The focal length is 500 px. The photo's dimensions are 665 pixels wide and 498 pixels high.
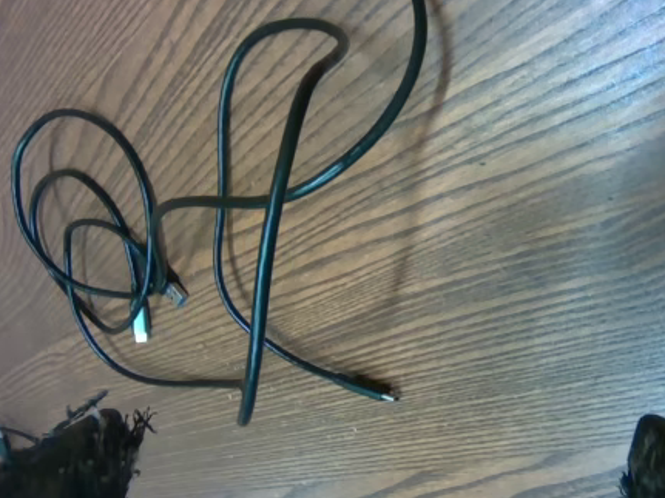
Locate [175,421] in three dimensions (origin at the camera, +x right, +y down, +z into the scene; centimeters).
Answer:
(-11.6, 13.0, 38.7)

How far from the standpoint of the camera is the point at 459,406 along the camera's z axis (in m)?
0.235

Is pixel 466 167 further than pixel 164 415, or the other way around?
pixel 164 415

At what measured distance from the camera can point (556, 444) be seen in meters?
0.211

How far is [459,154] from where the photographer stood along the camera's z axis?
0.202m

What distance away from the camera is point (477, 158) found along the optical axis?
0.649 ft

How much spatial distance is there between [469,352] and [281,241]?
11.4 centimetres

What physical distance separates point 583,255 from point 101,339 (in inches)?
14.53

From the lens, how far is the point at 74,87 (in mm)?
343

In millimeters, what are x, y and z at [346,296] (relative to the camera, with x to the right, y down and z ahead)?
(8, 25, 257)

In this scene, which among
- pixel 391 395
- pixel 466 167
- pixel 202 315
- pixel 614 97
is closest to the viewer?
pixel 614 97

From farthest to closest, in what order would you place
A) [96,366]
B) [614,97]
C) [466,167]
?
[96,366], [466,167], [614,97]

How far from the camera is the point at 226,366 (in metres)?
0.332

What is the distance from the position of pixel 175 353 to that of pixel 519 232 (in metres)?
0.259

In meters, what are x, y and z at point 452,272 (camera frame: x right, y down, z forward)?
(0.054, 0.010, 0.218)

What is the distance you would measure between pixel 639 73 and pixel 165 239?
27.5 centimetres

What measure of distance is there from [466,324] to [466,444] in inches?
2.56

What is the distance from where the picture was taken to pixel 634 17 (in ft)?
0.506

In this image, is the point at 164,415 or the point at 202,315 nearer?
the point at 202,315

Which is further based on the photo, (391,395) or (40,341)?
(40,341)

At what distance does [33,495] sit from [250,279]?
0.735 ft

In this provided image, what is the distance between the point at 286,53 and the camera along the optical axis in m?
0.239

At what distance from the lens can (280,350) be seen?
29.3cm
